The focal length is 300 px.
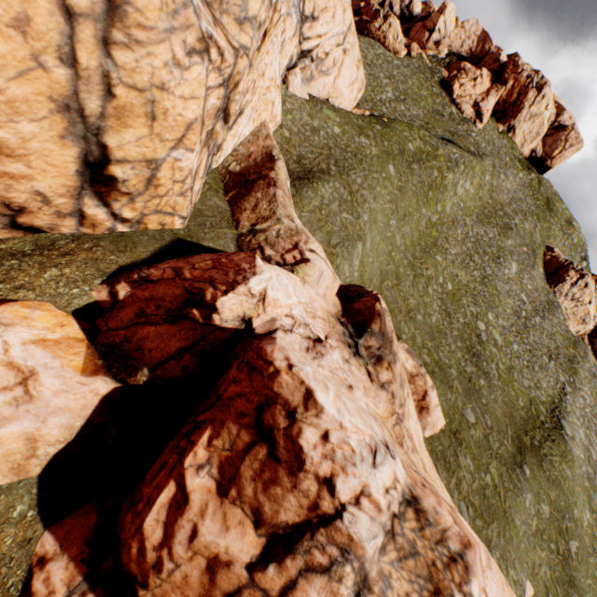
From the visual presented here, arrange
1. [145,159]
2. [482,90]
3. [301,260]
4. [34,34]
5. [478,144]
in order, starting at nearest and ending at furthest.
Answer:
[34,34], [145,159], [301,260], [478,144], [482,90]

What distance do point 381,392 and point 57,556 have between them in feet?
45.8

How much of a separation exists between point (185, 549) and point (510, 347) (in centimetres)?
3936

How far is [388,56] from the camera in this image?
177 feet

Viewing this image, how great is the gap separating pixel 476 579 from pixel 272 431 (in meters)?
7.79

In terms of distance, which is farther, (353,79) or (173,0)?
(353,79)

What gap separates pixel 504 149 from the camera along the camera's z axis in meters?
61.5

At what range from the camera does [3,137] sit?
8555 mm

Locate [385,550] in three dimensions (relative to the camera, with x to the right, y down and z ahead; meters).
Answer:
(2.58, 7.46, 8.83)

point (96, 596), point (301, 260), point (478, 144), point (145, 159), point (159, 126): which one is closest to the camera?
point (96, 596)

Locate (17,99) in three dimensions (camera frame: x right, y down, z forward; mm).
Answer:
(-7504, -5314, 7965)

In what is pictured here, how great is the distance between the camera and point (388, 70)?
2067 inches

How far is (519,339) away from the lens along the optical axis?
37469mm

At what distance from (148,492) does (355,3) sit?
308 feet

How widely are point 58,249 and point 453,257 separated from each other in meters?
38.5

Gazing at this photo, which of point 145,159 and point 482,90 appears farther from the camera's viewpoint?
point 482,90

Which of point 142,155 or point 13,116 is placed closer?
point 13,116

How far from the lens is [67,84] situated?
8258 millimetres

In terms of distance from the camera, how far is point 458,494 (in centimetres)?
1931

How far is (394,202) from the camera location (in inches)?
1168

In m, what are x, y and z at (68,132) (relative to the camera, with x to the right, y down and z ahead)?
(-7.21, -5.19, 9.36)

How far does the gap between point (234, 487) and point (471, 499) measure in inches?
741

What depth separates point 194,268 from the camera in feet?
44.0
